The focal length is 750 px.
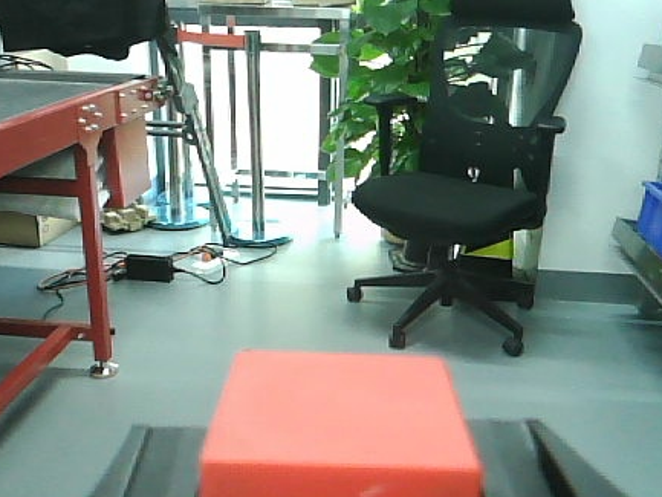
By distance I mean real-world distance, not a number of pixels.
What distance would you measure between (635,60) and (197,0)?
1656 mm

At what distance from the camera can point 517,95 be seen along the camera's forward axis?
242.6 centimetres

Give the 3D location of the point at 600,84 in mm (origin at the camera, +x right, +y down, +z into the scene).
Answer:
(833, -507, 2374)

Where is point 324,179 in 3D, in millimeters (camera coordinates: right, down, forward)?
(-28, -318, 3496)

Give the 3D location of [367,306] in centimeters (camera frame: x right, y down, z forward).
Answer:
(12.4, 19.7, 255.3)

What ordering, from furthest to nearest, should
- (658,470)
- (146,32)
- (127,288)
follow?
(127,288) → (146,32) → (658,470)

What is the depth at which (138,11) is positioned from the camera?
80.96 inches

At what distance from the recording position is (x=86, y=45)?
2.142 m

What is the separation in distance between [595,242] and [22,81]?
5.992 ft

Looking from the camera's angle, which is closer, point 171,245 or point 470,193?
point 470,193

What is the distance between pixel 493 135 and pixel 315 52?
3.024 feet

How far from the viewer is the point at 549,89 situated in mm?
2288

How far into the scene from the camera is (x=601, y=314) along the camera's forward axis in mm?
2500

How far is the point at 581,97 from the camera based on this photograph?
7.865 ft

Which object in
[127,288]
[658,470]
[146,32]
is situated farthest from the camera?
[127,288]

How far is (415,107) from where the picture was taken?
2.708 m

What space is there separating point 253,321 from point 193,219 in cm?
95.0

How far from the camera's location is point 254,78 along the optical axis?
9.562 ft

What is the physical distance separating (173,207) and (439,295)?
1377 millimetres

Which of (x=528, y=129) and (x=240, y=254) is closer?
(x=528, y=129)

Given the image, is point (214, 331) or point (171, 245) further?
point (171, 245)

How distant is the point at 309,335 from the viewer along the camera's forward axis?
234.7 cm

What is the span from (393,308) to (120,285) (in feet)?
3.227
